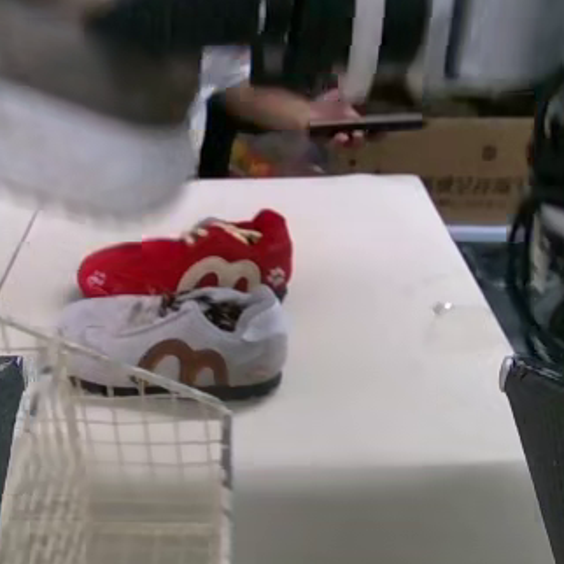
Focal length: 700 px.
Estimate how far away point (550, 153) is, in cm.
30.6
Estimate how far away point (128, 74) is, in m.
0.245
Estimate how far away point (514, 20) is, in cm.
26.3
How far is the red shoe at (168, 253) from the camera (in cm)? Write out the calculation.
Actual span ≈ 13.8 cm
Opposite edges: (95, 253), (291, 253)
Apparent span = 291 - 95 = 196 px
Depth = focal length · actual span / apparent span = 700 · 13.8 / 196 = 49.3 cm
